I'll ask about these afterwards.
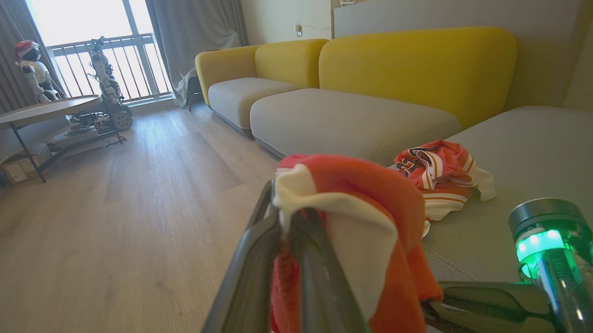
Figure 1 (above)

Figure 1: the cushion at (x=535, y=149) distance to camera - 0.61 m.
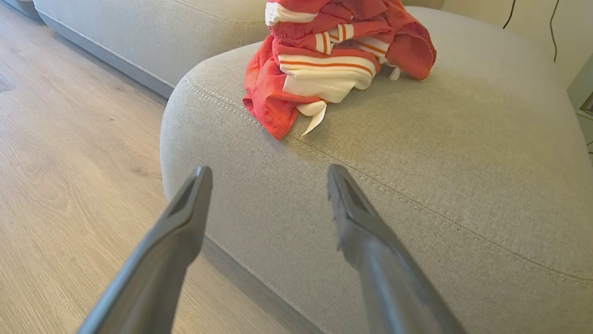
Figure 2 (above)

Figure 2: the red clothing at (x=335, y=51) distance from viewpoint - 0.32 m.
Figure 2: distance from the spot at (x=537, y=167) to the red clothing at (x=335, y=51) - 0.24 m.
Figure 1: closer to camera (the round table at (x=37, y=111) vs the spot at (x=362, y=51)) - The spot at (x=362, y=51).
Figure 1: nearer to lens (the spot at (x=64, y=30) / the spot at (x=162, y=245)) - The spot at (x=162, y=245).
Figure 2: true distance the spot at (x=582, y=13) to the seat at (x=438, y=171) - 1.24 m.
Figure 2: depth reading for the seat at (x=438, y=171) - 0.29 m.
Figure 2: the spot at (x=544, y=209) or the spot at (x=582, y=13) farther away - The spot at (x=582, y=13).
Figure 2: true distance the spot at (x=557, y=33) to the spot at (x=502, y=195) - 1.21 m.
